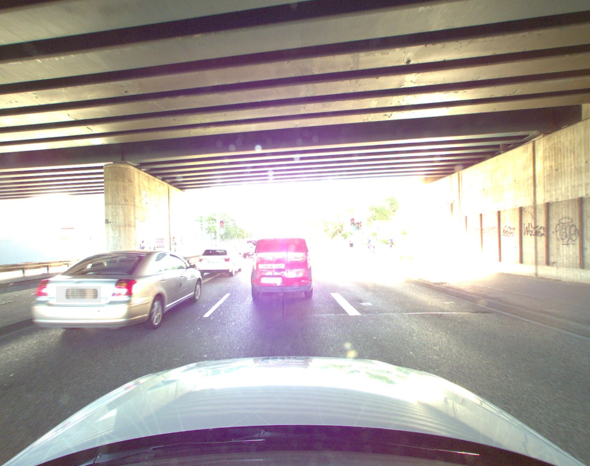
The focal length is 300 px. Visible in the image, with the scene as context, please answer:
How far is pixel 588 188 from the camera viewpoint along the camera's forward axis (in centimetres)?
880

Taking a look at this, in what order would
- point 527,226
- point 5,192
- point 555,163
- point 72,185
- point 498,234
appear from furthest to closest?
point 5,192 > point 72,185 > point 498,234 > point 527,226 > point 555,163

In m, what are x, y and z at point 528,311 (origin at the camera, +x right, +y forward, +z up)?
(4.61, 6.13, -1.55)

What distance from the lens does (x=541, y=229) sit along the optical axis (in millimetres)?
10349

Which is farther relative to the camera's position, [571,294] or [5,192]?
[5,192]

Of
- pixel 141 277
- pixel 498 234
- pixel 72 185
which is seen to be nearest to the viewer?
pixel 141 277

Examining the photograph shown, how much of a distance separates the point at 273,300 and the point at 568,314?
20.0ft

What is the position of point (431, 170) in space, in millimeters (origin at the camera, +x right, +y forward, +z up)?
(7493, 17211, 3397)

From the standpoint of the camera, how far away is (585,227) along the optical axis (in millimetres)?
8837

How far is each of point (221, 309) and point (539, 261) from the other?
34.6ft

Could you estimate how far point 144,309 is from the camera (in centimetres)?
484

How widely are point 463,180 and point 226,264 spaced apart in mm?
11827

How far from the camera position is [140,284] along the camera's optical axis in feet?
16.1

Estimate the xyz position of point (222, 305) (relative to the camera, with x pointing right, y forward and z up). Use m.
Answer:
(-1.89, 7.49, -1.83)

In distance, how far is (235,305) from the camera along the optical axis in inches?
291

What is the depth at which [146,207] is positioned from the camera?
1359cm

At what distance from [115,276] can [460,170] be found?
601 inches

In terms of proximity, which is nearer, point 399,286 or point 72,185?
point 399,286

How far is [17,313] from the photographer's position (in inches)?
228

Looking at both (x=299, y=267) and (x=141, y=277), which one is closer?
(x=141, y=277)

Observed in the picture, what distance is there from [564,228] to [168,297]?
1138cm

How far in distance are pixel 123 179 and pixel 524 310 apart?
13.6m

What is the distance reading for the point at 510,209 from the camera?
38.1 ft
